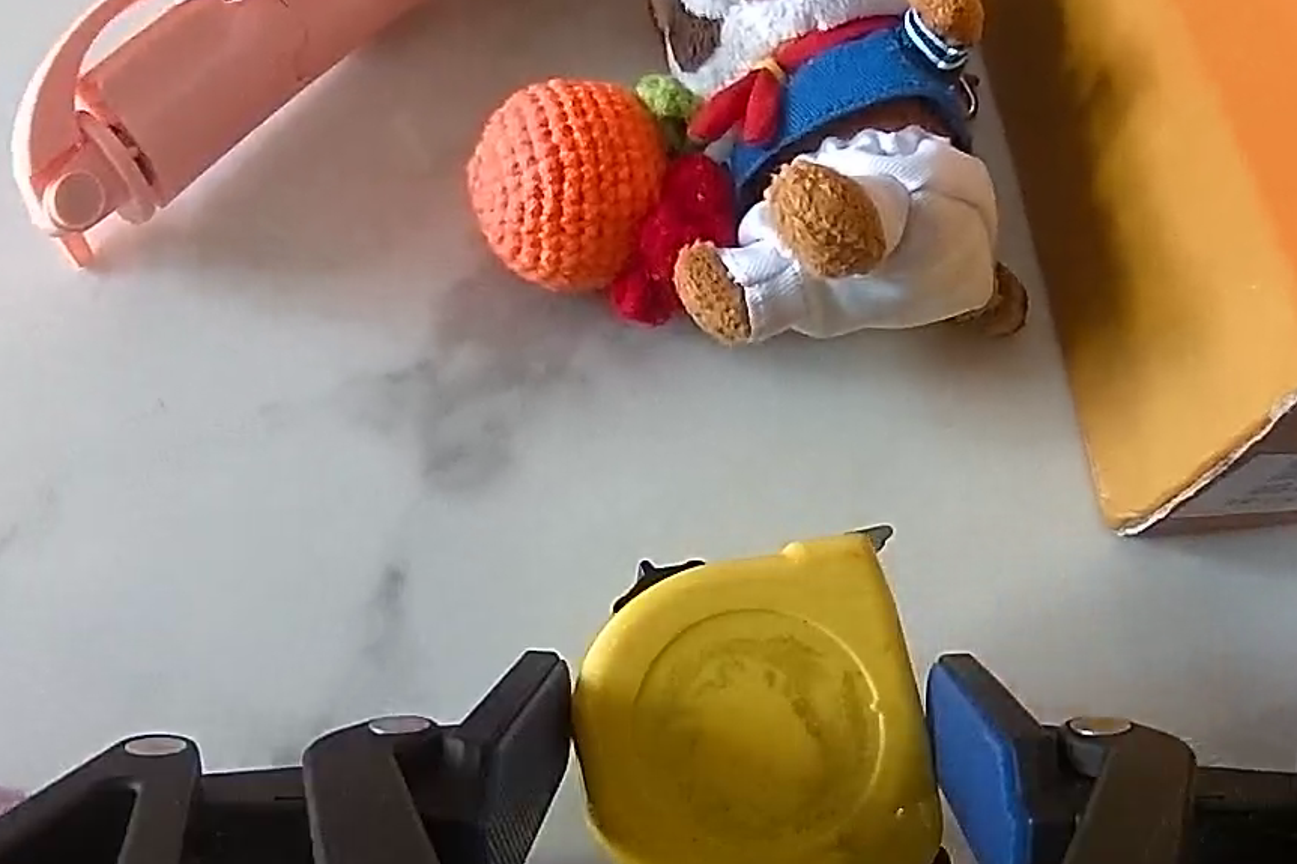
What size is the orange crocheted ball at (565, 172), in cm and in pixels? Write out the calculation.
Real span ≈ 4.1 cm
Edge pixels: (516, 272), (610, 82)
Span in the image = √((610 - 516)² + (272 - 82)²) = 212 px
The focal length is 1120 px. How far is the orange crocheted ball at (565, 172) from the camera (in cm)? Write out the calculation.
Depth = focal length · real span / span in the image = 1120 · 4.1 / 212 = 21.7 cm
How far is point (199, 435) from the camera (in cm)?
20.5
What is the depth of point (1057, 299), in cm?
24.9
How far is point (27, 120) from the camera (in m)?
0.180
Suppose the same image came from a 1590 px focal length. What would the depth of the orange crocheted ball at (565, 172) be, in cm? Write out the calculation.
Depth = focal length · real span / span in the image = 1590 · 4.1 / 212 = 30.7 cm
